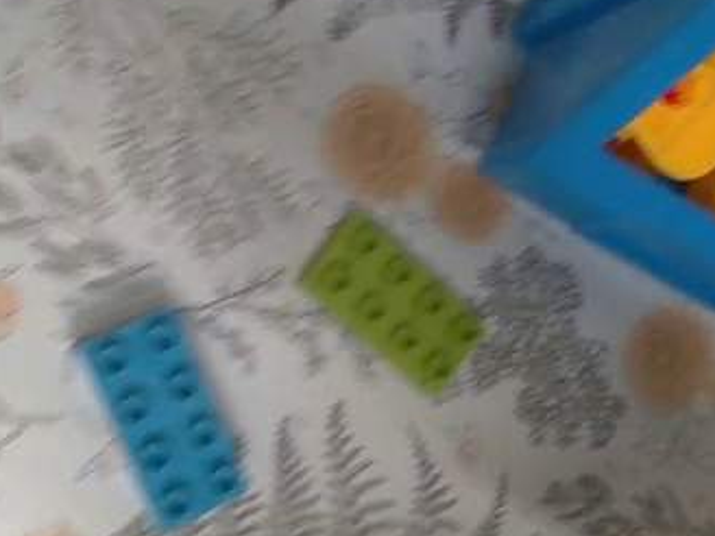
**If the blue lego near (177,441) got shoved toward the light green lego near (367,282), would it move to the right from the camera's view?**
yes

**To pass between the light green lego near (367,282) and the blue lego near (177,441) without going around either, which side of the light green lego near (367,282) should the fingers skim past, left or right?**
left

